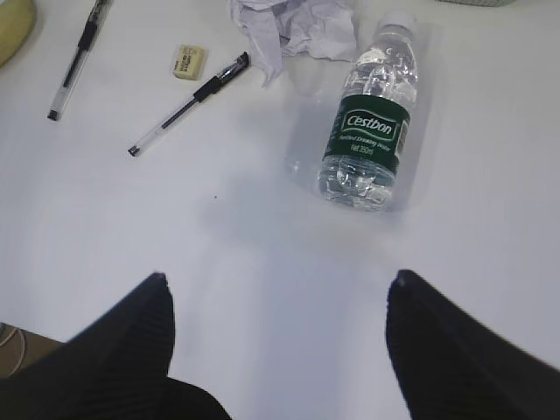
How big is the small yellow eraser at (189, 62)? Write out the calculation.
Real span ≈ 3.5 cm
Edges: (185, 79), (193, 46)
Span in the image = √((193 - 185)² + (79 - 46)²) = 34 px
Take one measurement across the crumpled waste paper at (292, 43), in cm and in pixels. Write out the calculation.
Real span ≈ 10.1 cm
Edges: (248, 43), (356, 43)
Span in the image = 356 - 248 = 108 px
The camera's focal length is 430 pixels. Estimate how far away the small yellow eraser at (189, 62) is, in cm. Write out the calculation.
Distance from the camera = focal length · real span / span in the image = 430 · 3.5 / 34 = 44.3 cm
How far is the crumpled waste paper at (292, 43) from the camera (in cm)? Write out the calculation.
Distance from the camera = focal length · real span / span in the image = 430 · 10.1 / 108 = 40.2 cm
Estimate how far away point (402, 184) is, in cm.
37.6
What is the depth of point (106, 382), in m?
0.08
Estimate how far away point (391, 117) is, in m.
0.34
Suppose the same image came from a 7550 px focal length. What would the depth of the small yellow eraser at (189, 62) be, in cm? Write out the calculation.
Distance from the camera = focal length · real span / span in the image = 7550 · 3.5 / 34 = 777.2 cm
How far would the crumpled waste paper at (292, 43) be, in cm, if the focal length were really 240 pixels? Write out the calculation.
Distance from the camera = focal length · real span / span in the image = 240 · 10.1 / 108 = 22.4 cm
